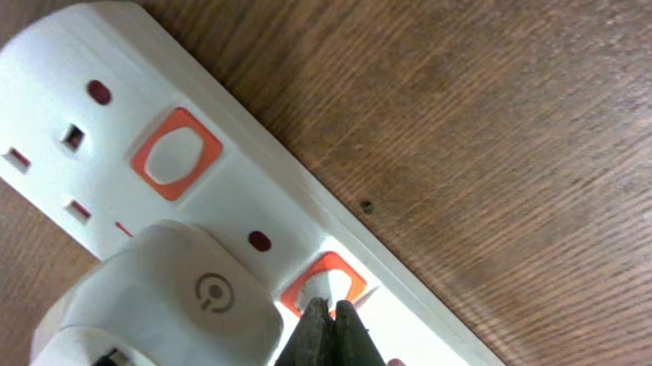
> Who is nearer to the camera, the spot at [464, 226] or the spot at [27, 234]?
The spot at [464, 226].
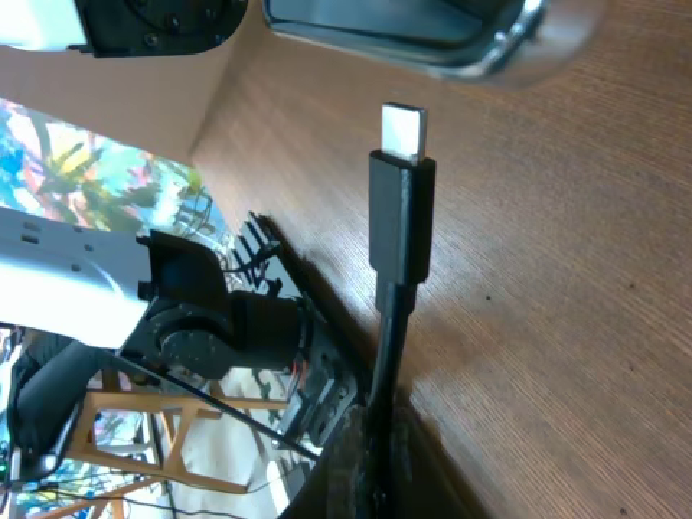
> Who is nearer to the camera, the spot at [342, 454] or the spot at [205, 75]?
The spot at [342, 454].
